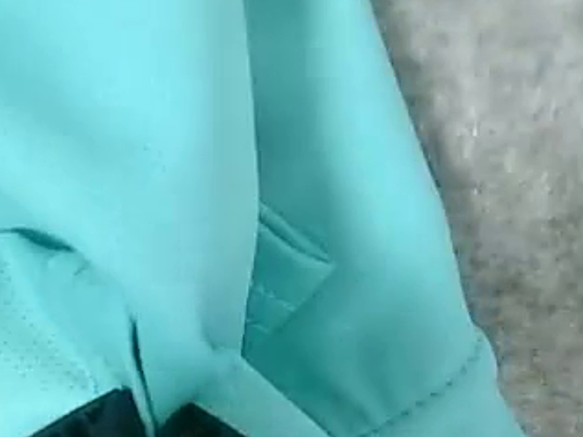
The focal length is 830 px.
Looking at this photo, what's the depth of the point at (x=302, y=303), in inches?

About 6.2 in.

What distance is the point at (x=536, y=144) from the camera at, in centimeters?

About 15.8 cm.

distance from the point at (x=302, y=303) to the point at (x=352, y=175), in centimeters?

About 2.7 cm.

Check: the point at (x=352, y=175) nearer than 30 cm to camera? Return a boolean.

True

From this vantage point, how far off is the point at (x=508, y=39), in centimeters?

About 15.1 cm.

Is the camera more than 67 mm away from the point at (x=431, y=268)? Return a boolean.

True

